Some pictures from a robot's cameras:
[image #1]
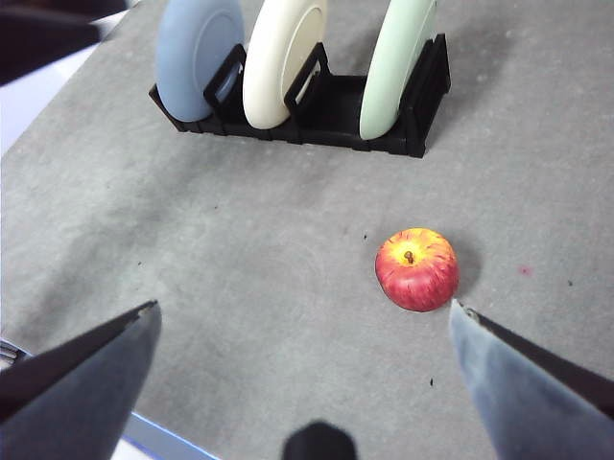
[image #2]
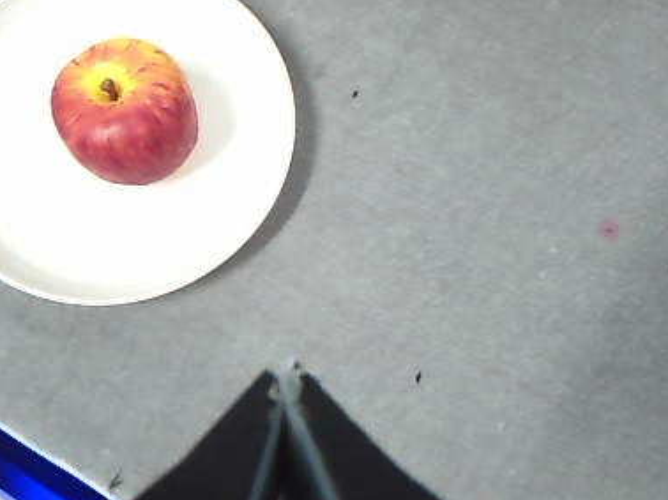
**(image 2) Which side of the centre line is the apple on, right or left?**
left

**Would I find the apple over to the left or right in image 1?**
right

